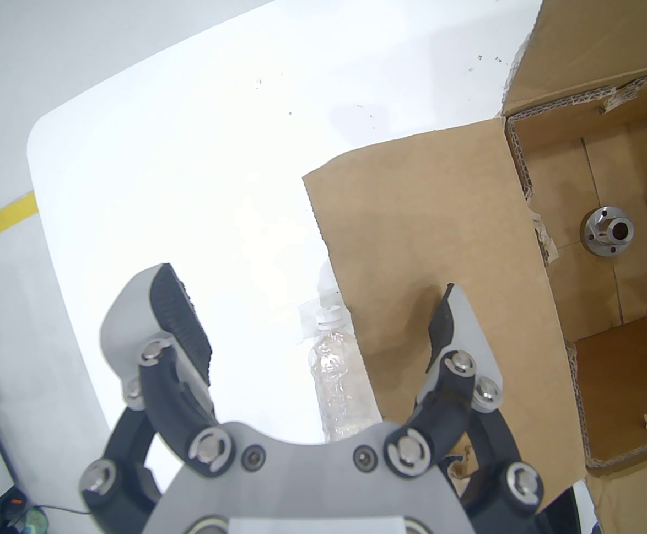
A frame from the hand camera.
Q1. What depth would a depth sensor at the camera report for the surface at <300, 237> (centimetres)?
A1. 32.1 centimeters.

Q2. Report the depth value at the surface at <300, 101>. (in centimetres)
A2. 31.0 centimeters.

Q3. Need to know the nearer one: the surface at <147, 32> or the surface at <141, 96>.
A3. The surface at <141, 96>.

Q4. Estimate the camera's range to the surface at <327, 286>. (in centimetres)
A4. 32.1 centimeters.

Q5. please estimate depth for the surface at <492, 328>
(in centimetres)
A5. 14.1 centimeters.

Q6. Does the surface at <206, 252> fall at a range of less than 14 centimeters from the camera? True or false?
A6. False.

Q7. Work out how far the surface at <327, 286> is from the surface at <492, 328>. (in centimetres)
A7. 20.0 centimeters.

